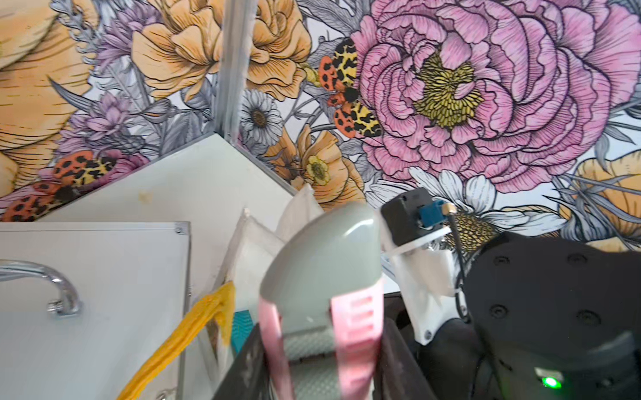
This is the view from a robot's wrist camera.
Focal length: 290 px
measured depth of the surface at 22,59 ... 31.6 centimeters.
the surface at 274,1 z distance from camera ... 48.4 centimeters.
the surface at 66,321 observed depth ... 24.0 centimeters.
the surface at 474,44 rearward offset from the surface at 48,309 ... 13.8 centimeters.
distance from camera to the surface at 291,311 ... 7.9 centimeters.
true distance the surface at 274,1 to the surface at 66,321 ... 49.5 centimeters.
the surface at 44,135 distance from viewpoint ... 38.5 centimeters.
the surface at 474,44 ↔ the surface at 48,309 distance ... 51.6 centimeters.
